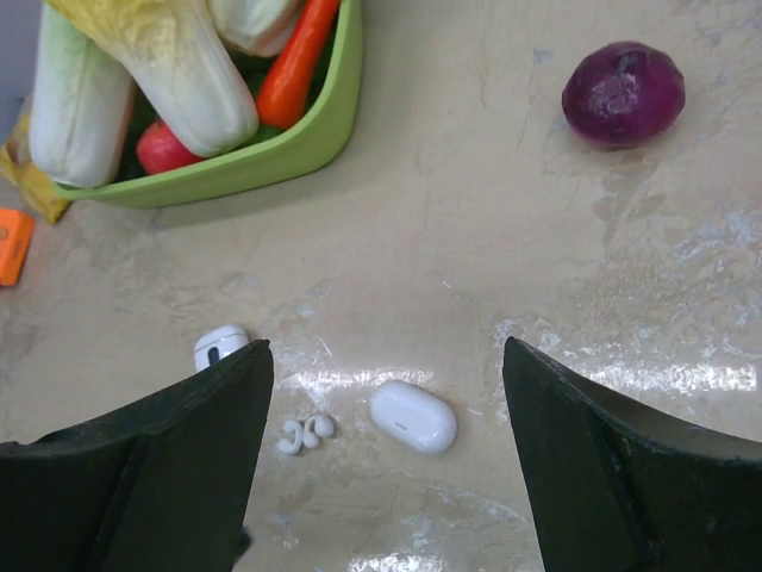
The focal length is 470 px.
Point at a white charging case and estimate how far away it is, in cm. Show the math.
Location: (417, 417)
Edge pixels: (373, 394), (453, 438)
Apparent span = sqrt((453 - 373)**2 + (438 - 394)**2) = 91 px
Actual span ~ 6.6 cm
Distance from the camera = focal length * actual span / apparent span = 470 * 6.6 / 91 = 34.1 cm
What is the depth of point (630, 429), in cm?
7.6
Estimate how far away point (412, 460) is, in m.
0.342
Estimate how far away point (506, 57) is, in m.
0.408
